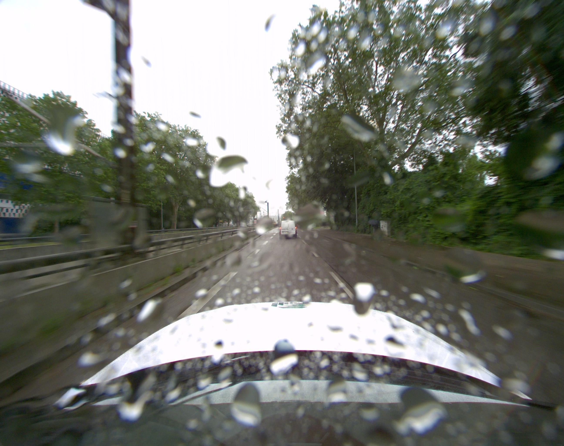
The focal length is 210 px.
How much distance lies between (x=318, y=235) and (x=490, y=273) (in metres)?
19.3

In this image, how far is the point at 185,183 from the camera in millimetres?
55345

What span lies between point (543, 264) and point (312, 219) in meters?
68.1

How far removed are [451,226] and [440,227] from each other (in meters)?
1.23

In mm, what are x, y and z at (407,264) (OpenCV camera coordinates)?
(4390, 1523, 7622)

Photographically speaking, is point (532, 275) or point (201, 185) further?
point (201, 185)

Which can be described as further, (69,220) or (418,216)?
(69,220)

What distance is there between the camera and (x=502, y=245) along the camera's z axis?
8537mm

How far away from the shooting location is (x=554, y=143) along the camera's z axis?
703 cm

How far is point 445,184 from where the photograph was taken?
1432 cm

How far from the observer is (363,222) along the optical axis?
78.5 feet

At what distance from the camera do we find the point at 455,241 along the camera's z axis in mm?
10964

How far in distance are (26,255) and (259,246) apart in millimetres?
10461

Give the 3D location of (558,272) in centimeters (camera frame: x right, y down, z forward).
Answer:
(696, 128, 538)

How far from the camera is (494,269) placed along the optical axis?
5984 mm

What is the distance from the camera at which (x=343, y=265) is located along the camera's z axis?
745cm

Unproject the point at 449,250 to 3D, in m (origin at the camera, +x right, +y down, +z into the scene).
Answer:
(7.37, 1.27, 9.54)

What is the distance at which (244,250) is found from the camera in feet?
40.0

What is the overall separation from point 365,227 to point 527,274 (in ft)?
61.0

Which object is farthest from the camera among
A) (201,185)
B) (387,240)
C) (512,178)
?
(201,185)

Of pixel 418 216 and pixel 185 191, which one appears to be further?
pixel 185 191

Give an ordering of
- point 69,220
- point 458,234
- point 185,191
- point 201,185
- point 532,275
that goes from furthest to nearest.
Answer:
point 201,185
point 185,191
point 69,220
point 458,234
point 532,275

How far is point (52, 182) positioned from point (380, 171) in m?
33.5
